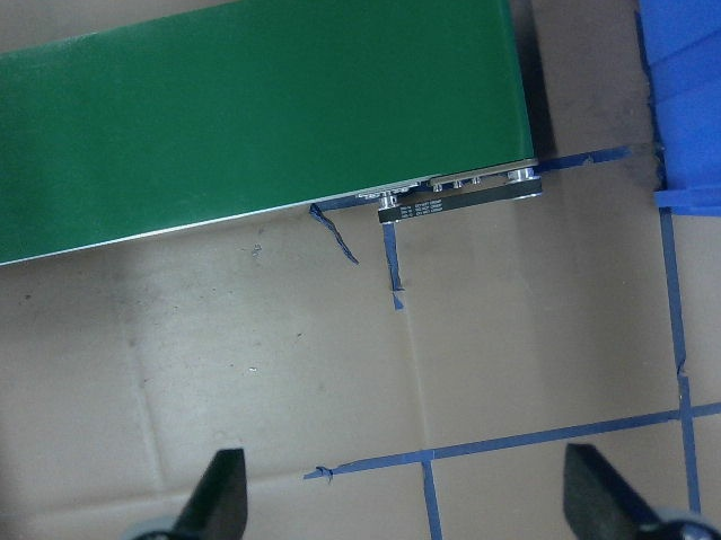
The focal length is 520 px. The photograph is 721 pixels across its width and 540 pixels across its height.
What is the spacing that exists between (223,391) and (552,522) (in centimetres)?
32.7

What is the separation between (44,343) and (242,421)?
0.634 ft

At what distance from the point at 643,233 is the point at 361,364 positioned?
0.896 ft

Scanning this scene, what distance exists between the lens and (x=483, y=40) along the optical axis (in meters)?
0.375

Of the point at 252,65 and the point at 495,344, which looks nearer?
the point at 252,65

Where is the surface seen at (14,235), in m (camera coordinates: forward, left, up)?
(0.399, 0.263, 0.027)

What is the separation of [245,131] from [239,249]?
118mm

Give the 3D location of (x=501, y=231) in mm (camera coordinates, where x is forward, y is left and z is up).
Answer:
(459, -123, 34)

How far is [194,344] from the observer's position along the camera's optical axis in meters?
0.476

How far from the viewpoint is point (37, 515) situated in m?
0.496

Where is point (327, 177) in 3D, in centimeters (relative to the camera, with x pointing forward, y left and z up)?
(38.6, 2.4, 6.8)

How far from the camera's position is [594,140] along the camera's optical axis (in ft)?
1.471

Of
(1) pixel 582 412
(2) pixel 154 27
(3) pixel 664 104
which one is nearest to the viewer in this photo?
(2) pixel 154 27

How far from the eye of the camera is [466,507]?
486 millimetres

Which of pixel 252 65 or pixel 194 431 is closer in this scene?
pixel 252 65

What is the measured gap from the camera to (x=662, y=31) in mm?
404

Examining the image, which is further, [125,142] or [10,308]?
[10,308]

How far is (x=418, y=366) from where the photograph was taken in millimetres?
473

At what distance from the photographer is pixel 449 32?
375 millimetres

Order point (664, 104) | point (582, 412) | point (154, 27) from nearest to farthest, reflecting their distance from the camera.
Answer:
point (154, 27)
point (664, 104)
point (582, 412)

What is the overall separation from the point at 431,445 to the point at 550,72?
34.4cm

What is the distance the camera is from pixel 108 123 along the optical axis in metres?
0.390

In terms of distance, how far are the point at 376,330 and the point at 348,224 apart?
0.322 feet
